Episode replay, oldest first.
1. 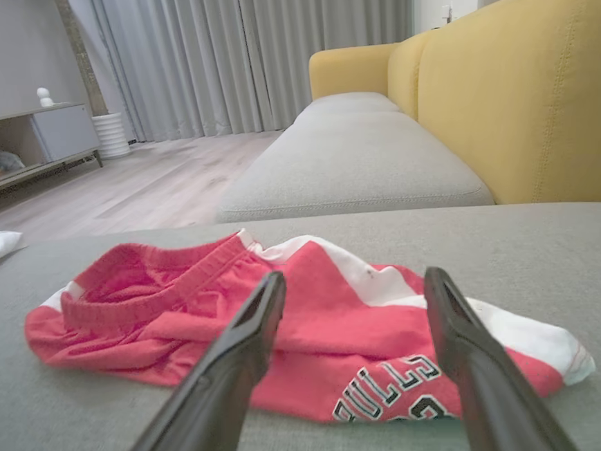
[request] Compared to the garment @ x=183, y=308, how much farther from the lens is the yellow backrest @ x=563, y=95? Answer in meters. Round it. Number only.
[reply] 0.2
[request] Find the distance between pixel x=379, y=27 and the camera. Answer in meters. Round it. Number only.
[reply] 3.3
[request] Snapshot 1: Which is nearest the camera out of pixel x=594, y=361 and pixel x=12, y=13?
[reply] pixel x=594, y=361
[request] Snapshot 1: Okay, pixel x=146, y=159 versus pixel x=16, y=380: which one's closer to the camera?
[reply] pixel x=16, y=380
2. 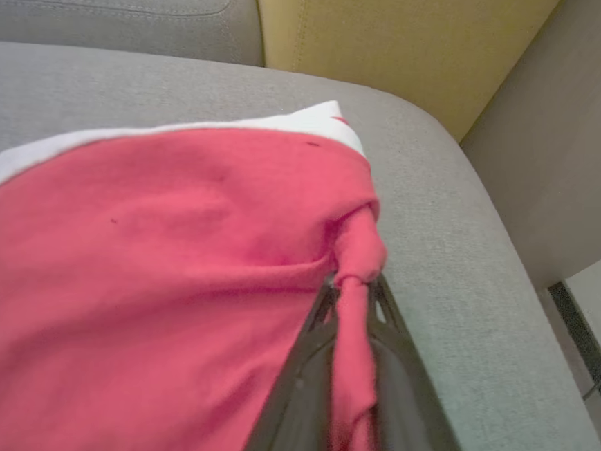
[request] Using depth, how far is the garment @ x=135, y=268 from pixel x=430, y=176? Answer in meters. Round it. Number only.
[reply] 0.2
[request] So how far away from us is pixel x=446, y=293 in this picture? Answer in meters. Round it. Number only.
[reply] 0.2
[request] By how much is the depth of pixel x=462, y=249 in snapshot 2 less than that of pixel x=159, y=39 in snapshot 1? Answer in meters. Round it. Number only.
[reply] 3.4
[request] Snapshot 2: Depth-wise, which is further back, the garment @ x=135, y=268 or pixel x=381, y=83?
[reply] pixel x=381, y=83
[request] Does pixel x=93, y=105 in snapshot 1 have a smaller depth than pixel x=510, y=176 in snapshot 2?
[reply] No
